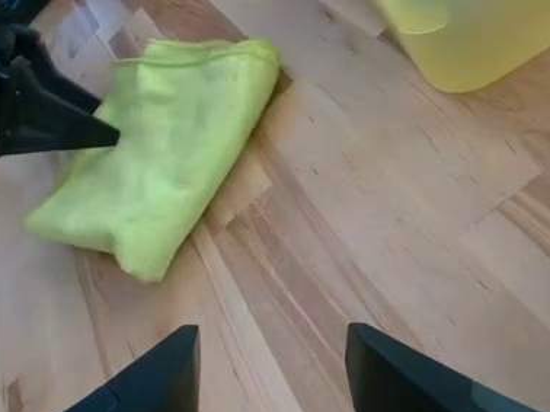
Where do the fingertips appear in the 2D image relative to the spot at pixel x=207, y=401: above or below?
The fingertips appear above the spot at pixel x=207, y=401 in the 2D image.
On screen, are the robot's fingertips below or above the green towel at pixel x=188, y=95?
In the photo, the robot's fingertips are below the green towel at pixel x=188, y=95.
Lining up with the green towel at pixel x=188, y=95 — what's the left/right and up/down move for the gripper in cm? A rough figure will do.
4 centimeters left and 5 centimeters up should do it.
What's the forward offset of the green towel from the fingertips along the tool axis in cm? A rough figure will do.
Estimated 21 centimeters.
